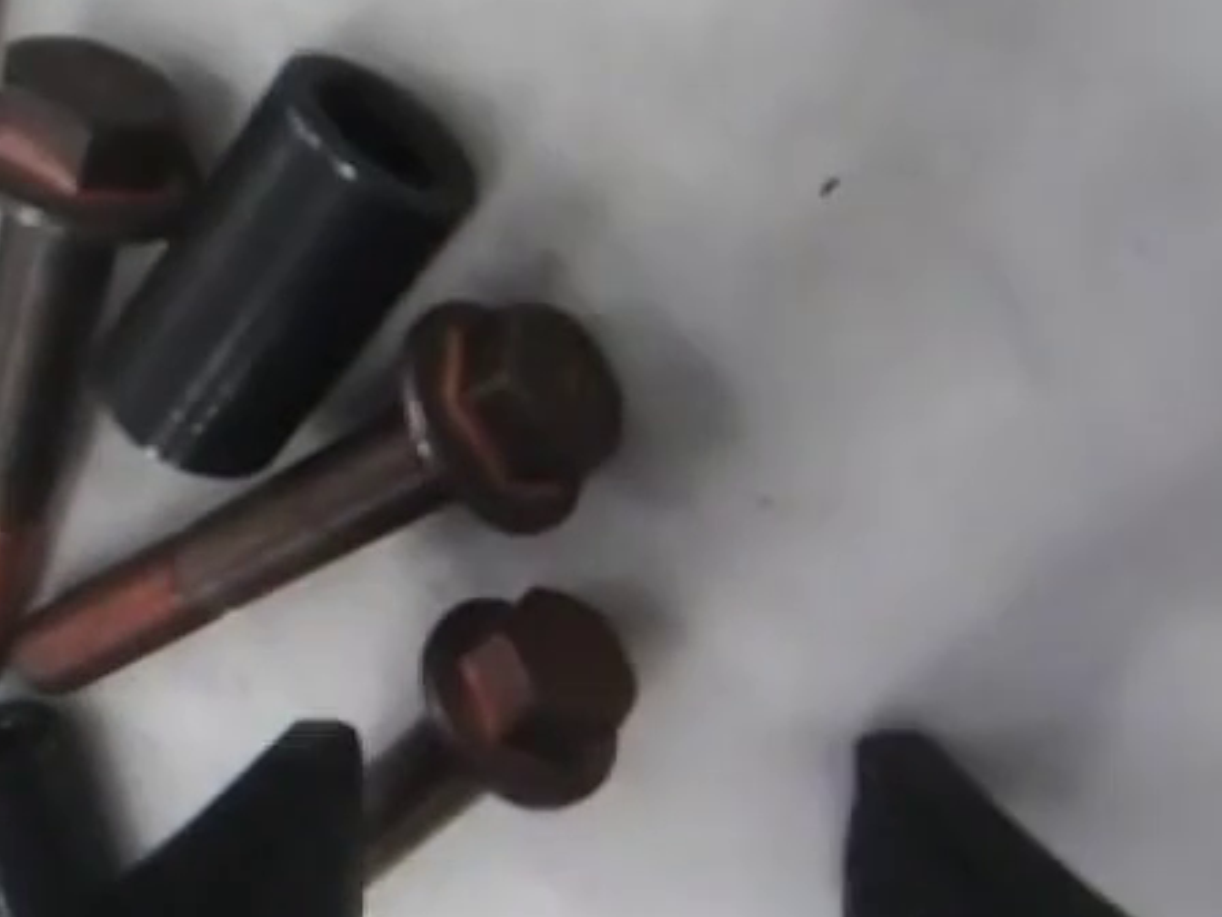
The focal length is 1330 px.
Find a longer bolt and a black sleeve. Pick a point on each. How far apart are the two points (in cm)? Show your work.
Longer bolt: at (317, 517), depth ≈ 11.9 cm
Black sleeve: at (276, 260), depth ≈ 10.4 cm
Gap in the image plane ≈ 2.0 cm
Depth gap = 11.9 - 10.4 = 1.5 cm
Distance = sqrt(gap in the image plane^2 + depth gap^2) = sqrt(2.0^2 + 1.5^2) = 2.5 cm
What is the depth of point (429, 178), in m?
0.106
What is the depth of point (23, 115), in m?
0.108
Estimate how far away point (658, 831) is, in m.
0.131
